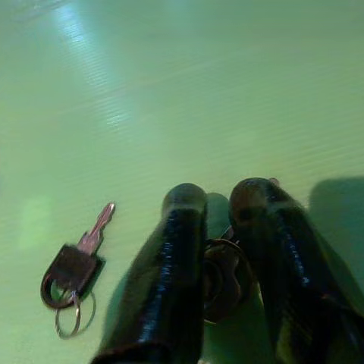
How far do you reckon the surface at (230, 84) is from the surface at (293, 89)? I need it in cm. Reply in plain English.
Best guess: 2.7 cm.
If you measured straight from the surface at (284, 137) to the surface at (55, 175) with a ruler, what would you get? I need it in cm. Reply in plain English.
My estimate is 9.7 cm.
How far does the surface at (345, 172) lie from the point of view of this shot? I need it in cm. Reply in plain English.
Roughly 9.8 cm from the viewpoint.
